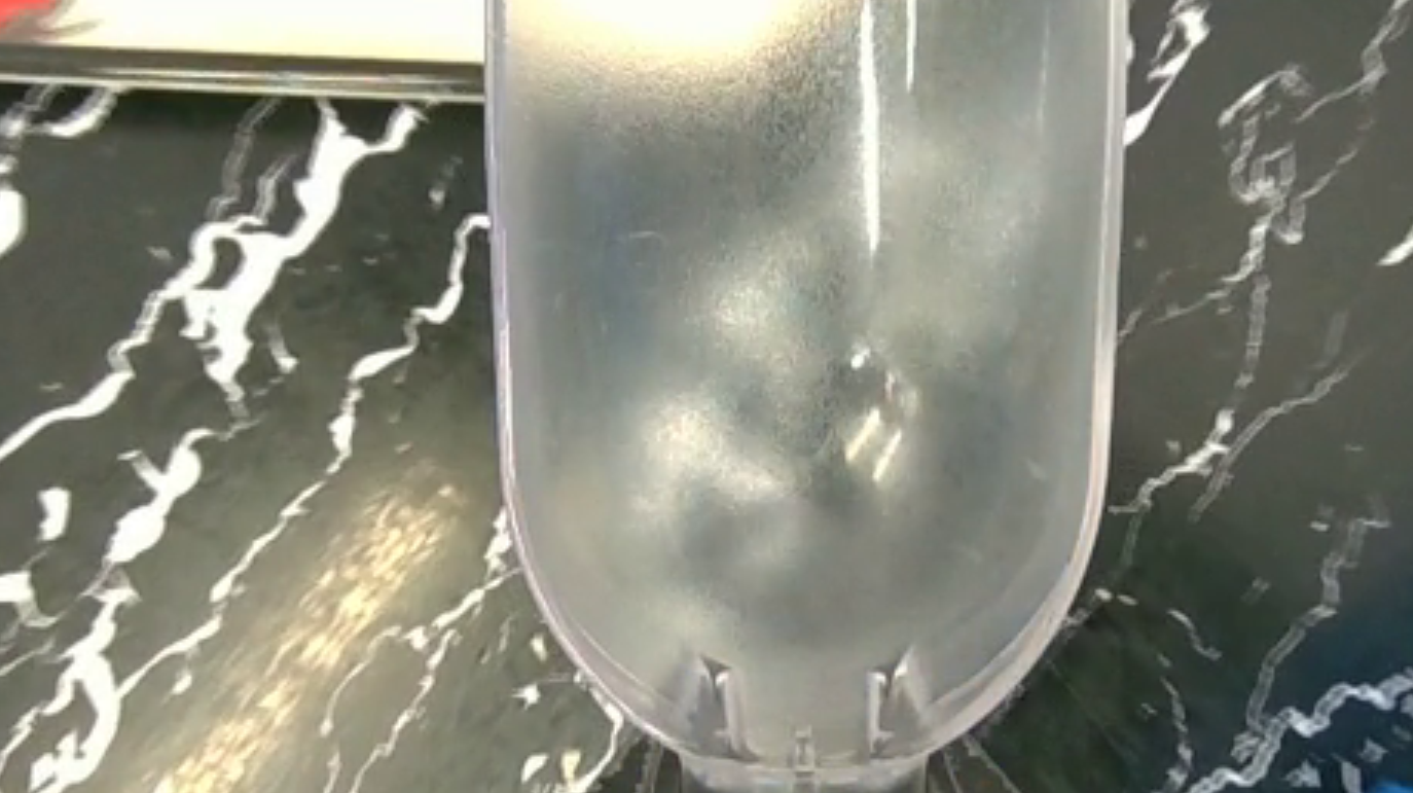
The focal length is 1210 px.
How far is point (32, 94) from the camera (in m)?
0.272
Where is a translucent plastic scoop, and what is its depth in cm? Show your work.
Location: (803, 63)
Edge pixels: (526, 564), (1081, 564)
Size in the image = 1081 - 526 = 555 px
Real size: about 5.7 cm
Depth = focal length * real size / size in the image = 1210 * 5.7 / 555 = 12.4 cm
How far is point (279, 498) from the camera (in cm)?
27.1
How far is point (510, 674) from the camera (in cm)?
27.1
